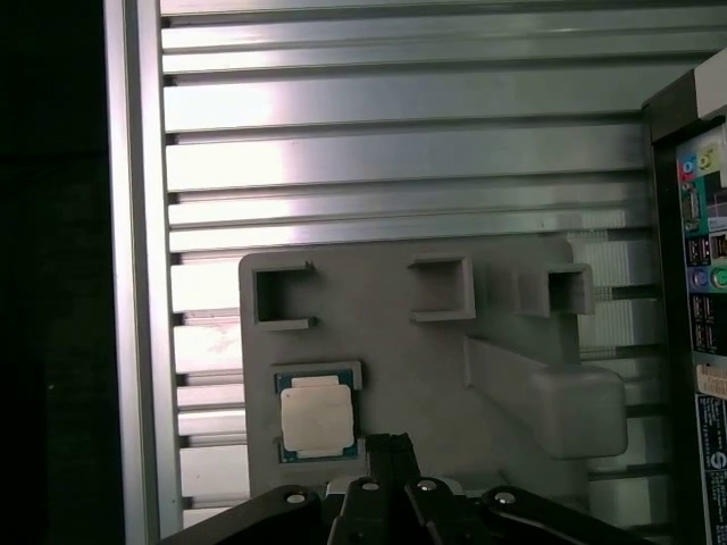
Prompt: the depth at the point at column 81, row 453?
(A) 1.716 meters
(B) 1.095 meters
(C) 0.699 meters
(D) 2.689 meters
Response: (B) 1.095 meters

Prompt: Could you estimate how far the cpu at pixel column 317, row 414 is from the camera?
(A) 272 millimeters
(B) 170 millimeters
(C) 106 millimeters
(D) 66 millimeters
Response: (A) 272 millimeters

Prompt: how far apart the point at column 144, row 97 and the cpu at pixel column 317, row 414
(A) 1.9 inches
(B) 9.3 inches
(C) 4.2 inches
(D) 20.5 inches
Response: (B) 9.3 inches

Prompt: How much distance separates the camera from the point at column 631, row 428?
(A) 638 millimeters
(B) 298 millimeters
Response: (B) 298 millimeters

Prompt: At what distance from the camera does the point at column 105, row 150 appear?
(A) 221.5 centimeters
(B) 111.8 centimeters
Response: (B) 111.8 centimeters

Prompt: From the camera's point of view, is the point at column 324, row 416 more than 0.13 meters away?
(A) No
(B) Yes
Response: (B) Yes

